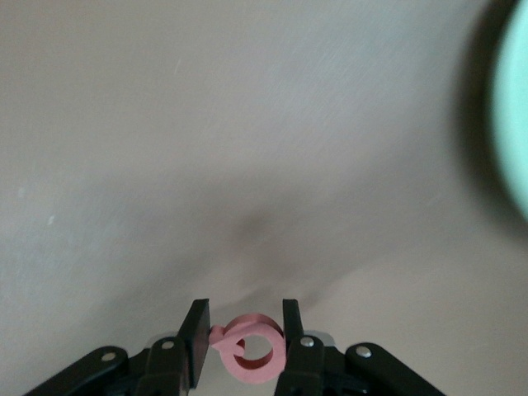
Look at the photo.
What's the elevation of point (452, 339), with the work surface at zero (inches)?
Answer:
approximately 0.0 inches
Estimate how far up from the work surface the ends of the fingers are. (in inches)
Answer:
approximately 1.1 inches
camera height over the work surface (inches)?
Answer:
approximately 7.2 inches
